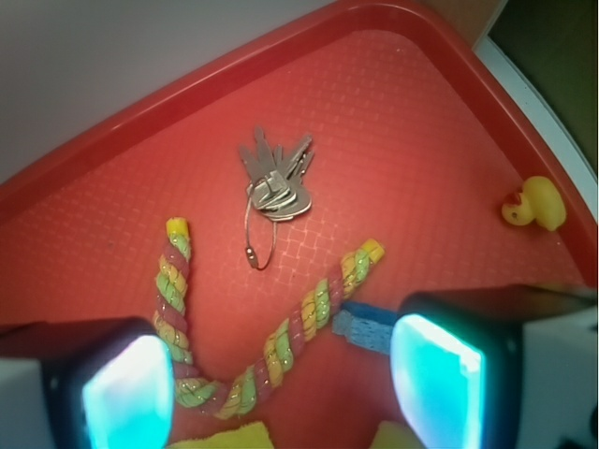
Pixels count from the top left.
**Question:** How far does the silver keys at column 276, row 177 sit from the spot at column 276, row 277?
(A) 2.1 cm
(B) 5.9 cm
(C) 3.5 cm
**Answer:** B

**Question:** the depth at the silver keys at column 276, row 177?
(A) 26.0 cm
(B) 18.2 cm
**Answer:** B

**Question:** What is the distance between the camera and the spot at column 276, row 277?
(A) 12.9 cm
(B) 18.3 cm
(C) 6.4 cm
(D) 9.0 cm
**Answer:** B

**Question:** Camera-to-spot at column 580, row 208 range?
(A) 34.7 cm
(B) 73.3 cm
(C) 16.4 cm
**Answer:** C

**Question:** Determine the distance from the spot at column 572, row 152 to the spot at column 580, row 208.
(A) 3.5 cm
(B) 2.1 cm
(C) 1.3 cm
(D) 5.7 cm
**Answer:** D

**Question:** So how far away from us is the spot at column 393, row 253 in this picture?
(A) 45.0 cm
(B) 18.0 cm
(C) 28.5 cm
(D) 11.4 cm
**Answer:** B

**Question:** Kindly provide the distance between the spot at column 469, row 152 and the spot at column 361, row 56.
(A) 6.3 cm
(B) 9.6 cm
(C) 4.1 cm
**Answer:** B

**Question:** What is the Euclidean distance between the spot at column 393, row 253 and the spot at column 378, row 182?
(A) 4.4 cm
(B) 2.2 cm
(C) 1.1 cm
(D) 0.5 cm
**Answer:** A

